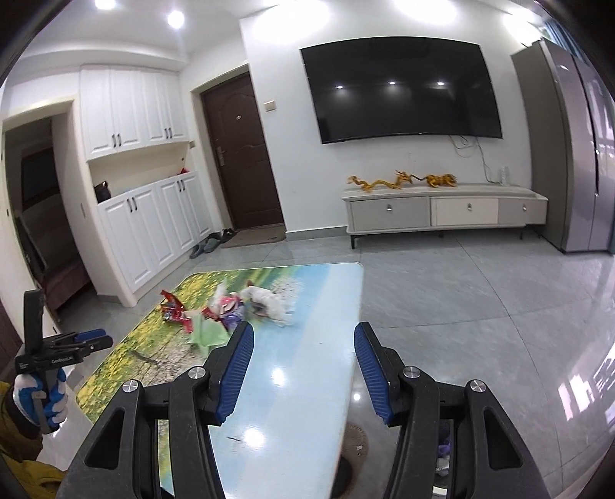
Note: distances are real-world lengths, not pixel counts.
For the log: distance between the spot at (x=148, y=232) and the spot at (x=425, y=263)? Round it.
2.3 m
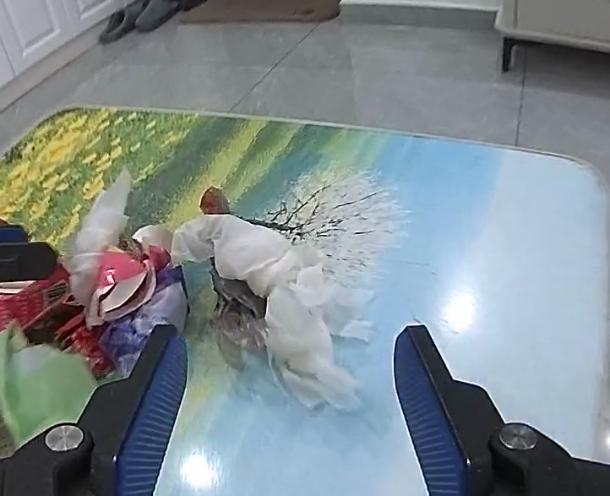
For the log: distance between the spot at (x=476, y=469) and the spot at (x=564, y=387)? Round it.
0.2 m
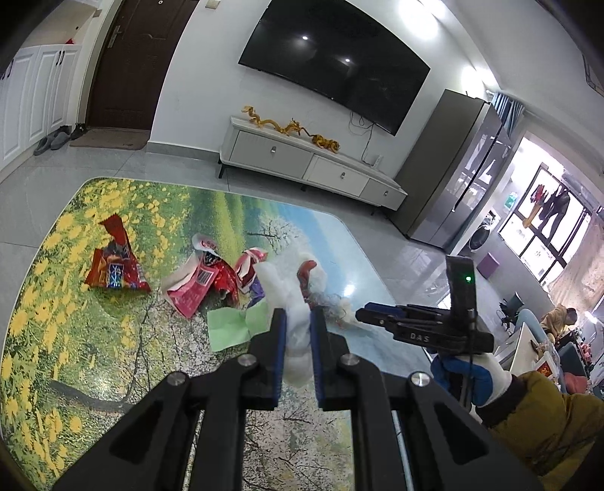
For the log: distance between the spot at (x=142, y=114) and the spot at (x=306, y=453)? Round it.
2.6 m
